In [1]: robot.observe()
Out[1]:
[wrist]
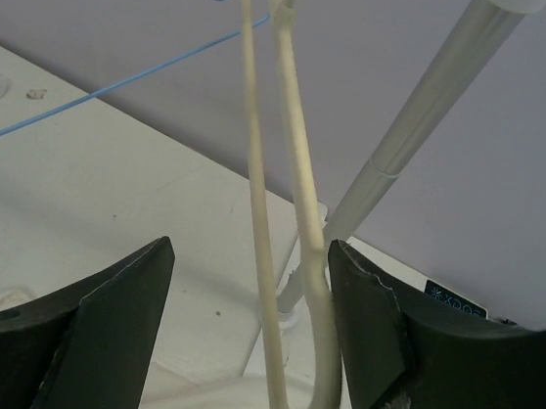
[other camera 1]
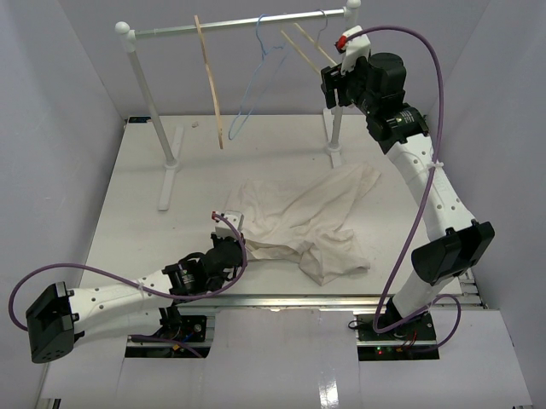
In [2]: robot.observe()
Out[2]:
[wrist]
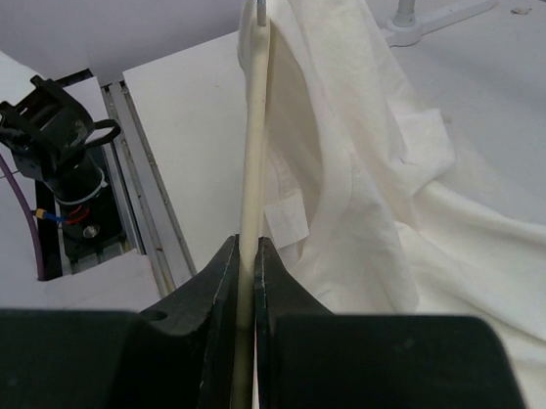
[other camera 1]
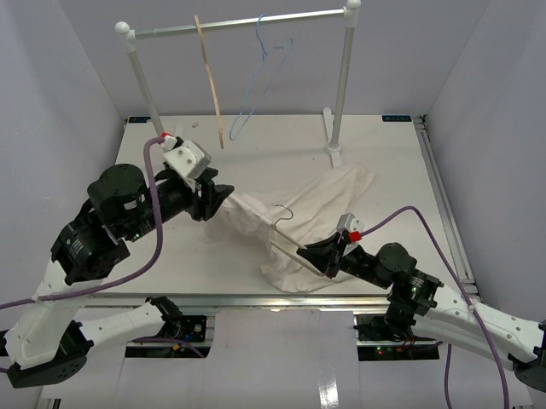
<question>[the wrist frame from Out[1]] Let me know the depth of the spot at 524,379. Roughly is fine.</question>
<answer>4 cm</answer>
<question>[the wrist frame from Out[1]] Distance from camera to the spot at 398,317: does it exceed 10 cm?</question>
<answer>Nope</answer>
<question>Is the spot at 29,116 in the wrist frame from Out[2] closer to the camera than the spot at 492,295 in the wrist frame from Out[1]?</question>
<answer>Yep</answer>
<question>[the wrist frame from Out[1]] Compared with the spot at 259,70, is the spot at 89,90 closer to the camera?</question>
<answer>Nope</answer>
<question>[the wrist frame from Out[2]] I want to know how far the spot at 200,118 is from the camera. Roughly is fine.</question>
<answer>57 cm</answer>
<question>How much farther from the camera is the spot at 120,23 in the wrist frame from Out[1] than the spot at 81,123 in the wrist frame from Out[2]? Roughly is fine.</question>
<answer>11 cm</answer>
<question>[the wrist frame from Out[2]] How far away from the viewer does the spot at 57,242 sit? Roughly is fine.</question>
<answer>46 cm</answer>
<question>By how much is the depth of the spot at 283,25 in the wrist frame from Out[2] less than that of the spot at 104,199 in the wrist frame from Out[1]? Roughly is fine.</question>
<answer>41 cm</answer>
